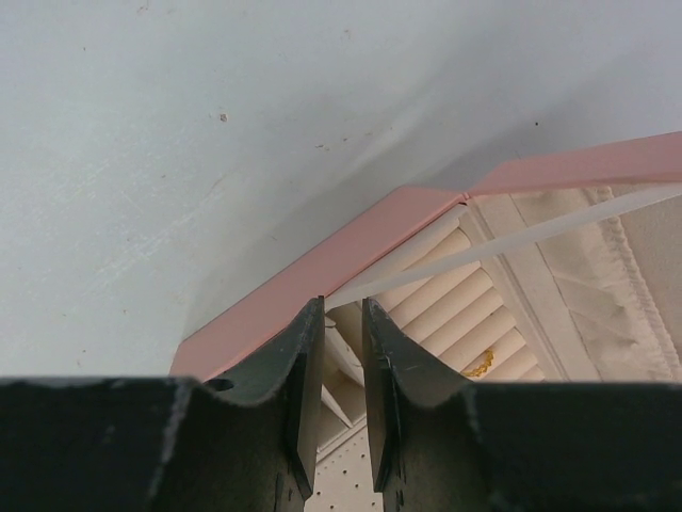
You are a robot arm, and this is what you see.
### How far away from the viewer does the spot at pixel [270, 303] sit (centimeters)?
roughly 21.8 centimeters

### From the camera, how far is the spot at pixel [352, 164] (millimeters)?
roughly 254 millimeters

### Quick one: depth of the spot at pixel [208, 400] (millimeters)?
roughly 38 millimeters

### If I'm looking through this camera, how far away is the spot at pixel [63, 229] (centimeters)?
roughly 22.5 centimeters

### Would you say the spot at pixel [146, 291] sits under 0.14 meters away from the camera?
nope

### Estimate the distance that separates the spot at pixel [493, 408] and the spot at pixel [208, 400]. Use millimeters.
roughly 25 millimeters

